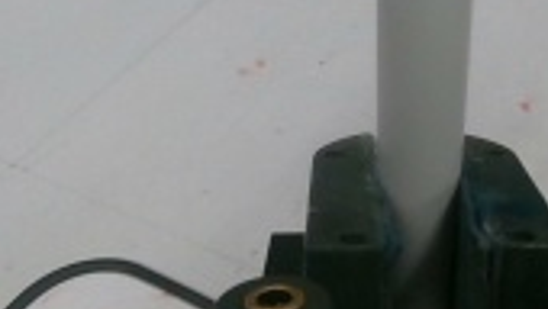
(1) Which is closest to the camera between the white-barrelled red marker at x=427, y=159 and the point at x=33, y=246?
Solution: the white-barrelled red marker at x=427, y=159
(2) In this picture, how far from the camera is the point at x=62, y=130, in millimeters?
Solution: 206 mm
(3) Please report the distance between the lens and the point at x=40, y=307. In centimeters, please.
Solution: 16 cm
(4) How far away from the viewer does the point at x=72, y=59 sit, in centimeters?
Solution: 23 cm
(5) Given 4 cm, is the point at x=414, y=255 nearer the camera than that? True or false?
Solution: false
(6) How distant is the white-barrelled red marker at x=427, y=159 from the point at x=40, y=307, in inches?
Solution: 5 in
